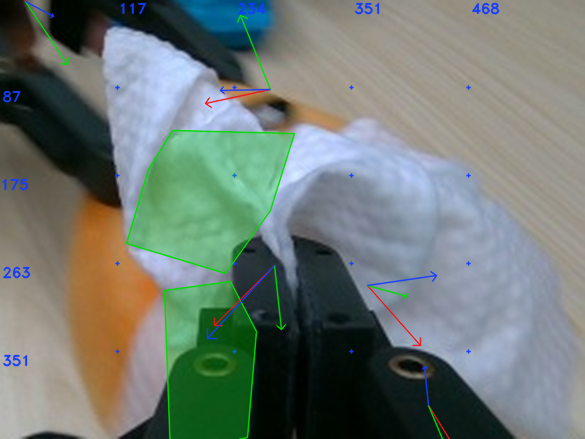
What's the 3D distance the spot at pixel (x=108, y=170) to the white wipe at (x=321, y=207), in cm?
5.6 cm
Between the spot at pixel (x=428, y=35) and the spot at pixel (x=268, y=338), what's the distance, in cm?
34.7 cm
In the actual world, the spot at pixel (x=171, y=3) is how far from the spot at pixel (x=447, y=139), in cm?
18.2 cm
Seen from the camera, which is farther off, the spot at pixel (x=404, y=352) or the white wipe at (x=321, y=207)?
The white wipe at (x=321, y=207)
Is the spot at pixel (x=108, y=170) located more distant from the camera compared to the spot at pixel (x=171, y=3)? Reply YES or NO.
NO
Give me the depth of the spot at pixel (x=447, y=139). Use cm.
30.2 cm
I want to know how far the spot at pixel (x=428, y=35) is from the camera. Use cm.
37.7 cm
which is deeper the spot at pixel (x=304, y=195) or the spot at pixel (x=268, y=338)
The spot at pixel (x=304, y=195)
